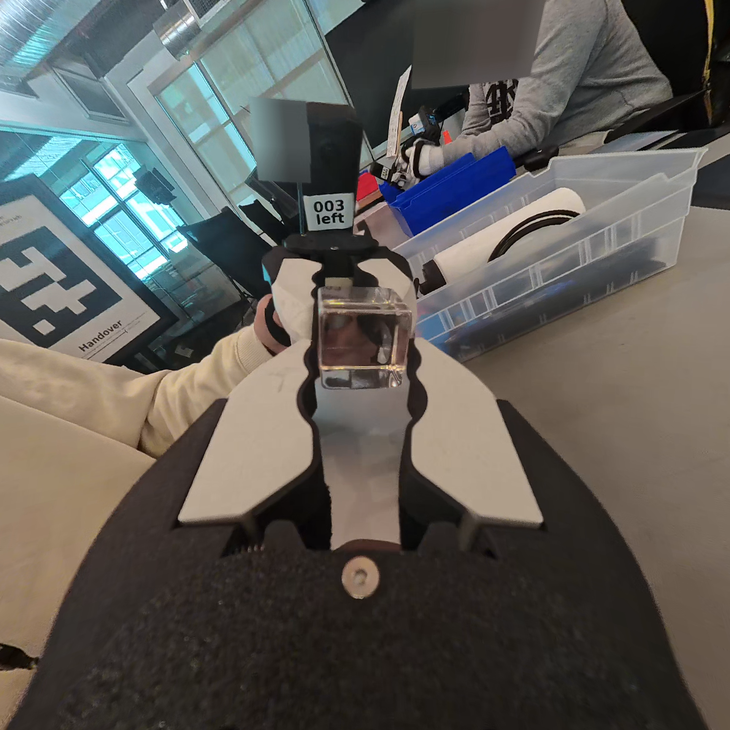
Depth of the spot at column 503, row 279 from the viewer in inches? No need to be exact.
=> Around 12 inches.
Depth of the spot at column 95, row 115 from the viewer in inches? No need to be exact.
=> Around 130 inches.
Depth of the spot at column 199, row 461 from the viewer in inches? No need to be exact.
=> Around 3 inches.
Depth of the spot at column 434, row 440 from the viewer in inches? No need to be exact.
=> Around 3 inches.
